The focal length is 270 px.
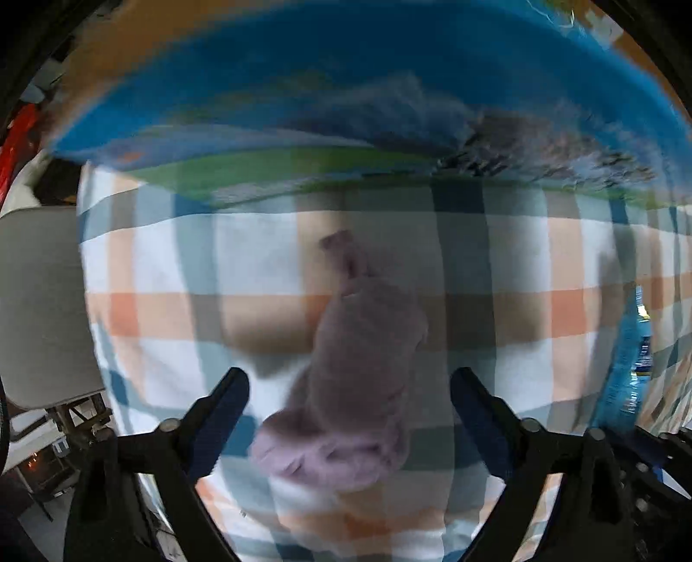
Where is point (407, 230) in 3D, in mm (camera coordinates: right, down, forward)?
(28, -30, 120)

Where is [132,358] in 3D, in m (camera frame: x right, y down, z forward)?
(-0.148, 0.045, 0.134)

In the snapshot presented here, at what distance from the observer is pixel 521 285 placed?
118mm

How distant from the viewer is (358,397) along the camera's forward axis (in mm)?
97

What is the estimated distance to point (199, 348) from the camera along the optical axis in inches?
5.10

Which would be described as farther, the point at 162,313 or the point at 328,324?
the point at 162,313

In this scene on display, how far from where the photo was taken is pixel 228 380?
0.094m

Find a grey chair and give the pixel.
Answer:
(39,303)

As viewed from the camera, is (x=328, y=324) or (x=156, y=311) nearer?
(x=328, y=324)

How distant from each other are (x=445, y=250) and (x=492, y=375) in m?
0.072

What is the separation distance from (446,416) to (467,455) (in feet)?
0.121

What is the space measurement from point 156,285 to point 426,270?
15.2 cm

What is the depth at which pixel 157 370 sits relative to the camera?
0.436 ft

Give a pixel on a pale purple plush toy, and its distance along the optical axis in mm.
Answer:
(363, 363), 100 mm

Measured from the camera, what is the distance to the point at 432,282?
12.1cm

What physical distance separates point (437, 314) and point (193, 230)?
13.5 centimetres

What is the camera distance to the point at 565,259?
0.114m

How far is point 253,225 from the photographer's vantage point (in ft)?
0.404

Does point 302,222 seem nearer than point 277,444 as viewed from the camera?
No

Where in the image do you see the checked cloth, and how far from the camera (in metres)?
(541, 268), 0.116 metres
